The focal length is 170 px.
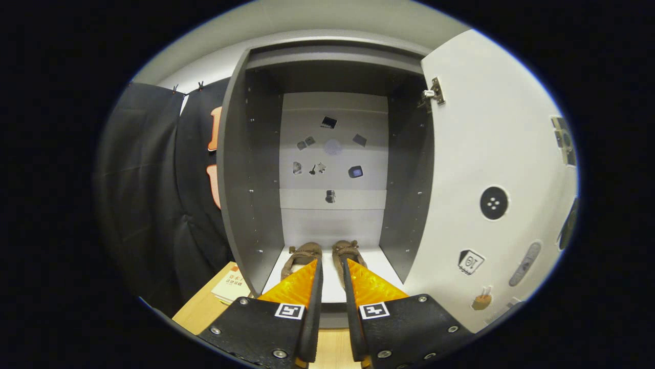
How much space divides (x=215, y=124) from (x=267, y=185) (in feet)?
2.22

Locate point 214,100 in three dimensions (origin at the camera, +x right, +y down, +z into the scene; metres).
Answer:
(-0.692, -0.608, 0.654)

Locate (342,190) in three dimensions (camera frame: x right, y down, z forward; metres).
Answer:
(0.032, -0.003, 0.523)

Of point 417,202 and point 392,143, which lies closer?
point 417,202

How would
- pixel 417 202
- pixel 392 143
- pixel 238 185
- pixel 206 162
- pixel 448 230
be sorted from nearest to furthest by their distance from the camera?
pixel 448 230
pixel 238 185
pixel 417 202
pixel 392 143
pixel 206 162

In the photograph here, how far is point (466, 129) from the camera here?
144 mm

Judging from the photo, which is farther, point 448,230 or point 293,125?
point 293,125

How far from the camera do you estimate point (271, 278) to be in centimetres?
36.3

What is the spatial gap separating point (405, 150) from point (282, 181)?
1.223ft

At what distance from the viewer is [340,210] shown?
0.53m

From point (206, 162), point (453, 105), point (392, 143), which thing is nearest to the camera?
point (453, 105)

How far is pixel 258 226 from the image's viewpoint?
13.66 inches

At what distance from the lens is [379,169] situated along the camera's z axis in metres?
0.52

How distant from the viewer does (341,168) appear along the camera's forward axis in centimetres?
51.7

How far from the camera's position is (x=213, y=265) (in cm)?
85.2

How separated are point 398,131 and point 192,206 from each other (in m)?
1.16

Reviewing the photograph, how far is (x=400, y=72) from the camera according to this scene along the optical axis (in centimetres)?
23.2

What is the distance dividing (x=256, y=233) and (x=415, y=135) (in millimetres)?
426

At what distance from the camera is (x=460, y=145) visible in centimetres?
16.3

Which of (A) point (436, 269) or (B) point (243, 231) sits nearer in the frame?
(A) point (436, 269)

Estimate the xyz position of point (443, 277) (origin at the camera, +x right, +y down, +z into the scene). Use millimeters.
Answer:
(170, 151, 181)

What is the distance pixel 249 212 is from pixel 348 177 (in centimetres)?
31.7

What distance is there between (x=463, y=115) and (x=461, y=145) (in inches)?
1.82
